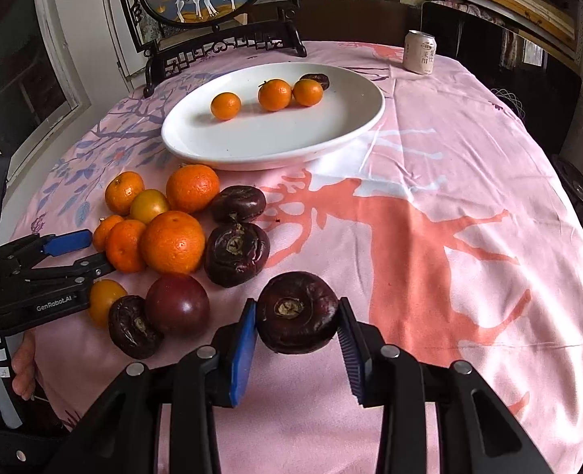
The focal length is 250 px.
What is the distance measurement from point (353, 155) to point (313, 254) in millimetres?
110

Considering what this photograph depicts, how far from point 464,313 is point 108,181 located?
38.9 centimetres

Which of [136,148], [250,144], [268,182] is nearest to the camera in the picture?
[268,182]

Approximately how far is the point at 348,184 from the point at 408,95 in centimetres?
22.0

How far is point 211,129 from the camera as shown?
0.874ft

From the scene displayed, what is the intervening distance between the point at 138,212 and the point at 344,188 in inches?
6.56

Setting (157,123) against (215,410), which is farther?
(157,123)

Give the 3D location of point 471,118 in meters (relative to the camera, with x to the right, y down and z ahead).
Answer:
(0.247, -0.167, 0.250)

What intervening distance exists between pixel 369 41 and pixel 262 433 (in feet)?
4.278

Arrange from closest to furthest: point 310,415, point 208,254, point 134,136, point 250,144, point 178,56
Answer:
point 310,415, point 208,254, point 250,144, point 134,136, point 178,56

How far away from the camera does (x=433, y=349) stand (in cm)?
11.6

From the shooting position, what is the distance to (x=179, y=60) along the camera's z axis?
45.5 cm

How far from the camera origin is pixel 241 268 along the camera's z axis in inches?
5.76

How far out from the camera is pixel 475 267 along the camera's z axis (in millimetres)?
139

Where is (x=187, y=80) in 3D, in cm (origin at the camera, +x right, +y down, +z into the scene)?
(-23.3, -34.6, 43.6)

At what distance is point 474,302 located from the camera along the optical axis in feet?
0.413

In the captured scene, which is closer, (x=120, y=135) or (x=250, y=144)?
(x=250, y=144)

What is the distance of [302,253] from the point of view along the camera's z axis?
6.57 inches

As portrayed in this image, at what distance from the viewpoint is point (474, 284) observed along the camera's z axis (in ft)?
0.435

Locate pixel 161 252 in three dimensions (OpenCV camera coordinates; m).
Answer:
(-0.082, 0.010, 0.142)

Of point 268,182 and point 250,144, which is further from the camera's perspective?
point 250,144

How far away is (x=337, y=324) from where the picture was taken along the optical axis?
108 millimetres

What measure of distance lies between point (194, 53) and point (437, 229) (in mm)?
632
